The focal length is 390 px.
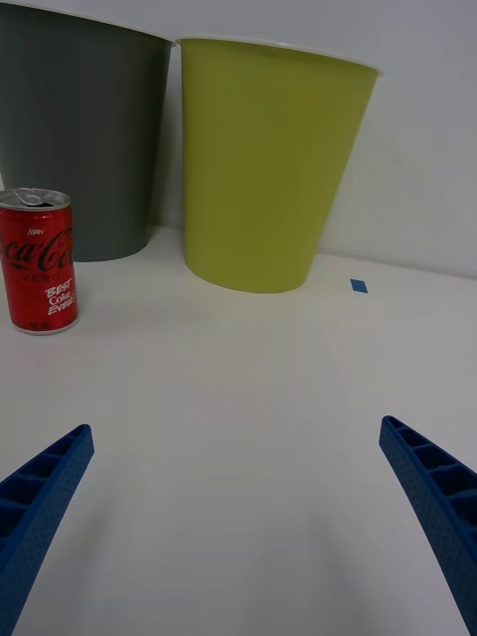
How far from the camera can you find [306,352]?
13.81 inches

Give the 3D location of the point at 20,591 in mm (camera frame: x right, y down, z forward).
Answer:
(-51, 64, 90)

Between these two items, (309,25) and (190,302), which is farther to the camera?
(309,25)

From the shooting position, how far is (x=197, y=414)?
0.264m

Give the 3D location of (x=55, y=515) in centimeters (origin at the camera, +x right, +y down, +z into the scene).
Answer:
(-5.3, 5.7, 11.1)

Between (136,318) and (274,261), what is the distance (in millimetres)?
160

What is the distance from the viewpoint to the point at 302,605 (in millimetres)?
172

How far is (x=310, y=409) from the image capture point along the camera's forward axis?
11.23 inches

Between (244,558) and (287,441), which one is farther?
(287,441)

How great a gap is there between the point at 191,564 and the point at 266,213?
12.14 inches

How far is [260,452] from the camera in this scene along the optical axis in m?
0.244

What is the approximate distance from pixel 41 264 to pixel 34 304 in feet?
0.111

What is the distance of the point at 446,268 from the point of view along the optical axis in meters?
0.598

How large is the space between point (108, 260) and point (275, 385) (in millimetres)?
266

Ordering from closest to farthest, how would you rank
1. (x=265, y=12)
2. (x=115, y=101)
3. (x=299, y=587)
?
(x=299, y=587) → (x=115, y=101) → (x=265, y=12)

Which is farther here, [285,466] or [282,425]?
[282,425]

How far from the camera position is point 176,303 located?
39.4 centimetres

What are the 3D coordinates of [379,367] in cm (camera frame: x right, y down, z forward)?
(12.7, 4.3, 34.7)

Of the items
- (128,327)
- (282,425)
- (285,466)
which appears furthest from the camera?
(128,327)

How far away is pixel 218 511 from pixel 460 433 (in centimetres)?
19.5

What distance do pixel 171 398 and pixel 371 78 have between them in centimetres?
32.9

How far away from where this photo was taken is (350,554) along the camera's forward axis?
0.642 feet

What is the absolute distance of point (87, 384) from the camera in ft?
0.900
